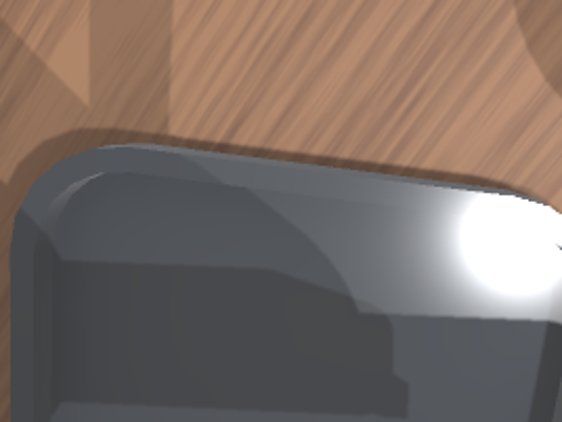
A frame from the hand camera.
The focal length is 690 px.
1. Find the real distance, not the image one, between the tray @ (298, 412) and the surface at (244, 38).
Roughly 8.9 centimeters.
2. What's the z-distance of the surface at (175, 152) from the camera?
Roughly 15.4 centimeters.
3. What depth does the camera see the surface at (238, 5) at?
Roughly 15.8 centimeters.
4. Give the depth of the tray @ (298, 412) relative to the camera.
Roughly 16.8 centimeters.
